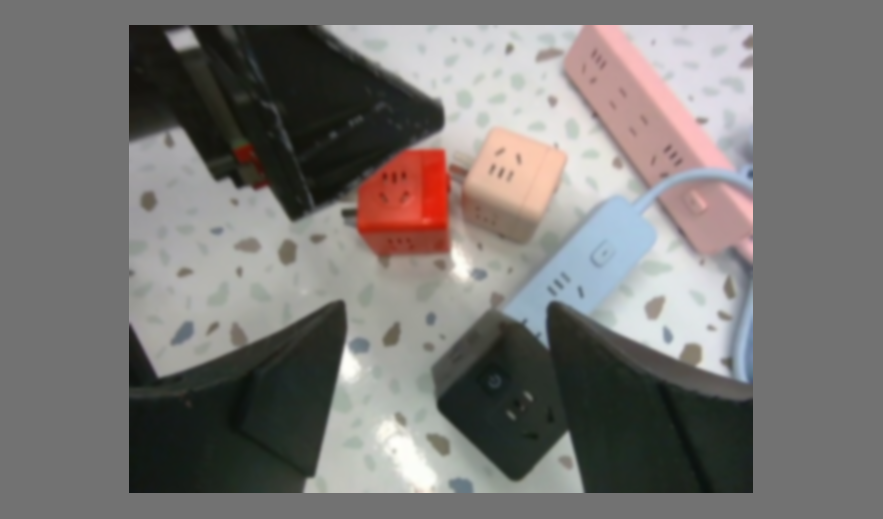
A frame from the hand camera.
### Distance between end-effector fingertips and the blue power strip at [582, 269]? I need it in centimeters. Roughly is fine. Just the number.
13

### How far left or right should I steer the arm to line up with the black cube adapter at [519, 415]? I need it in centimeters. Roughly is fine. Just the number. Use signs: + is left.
-3

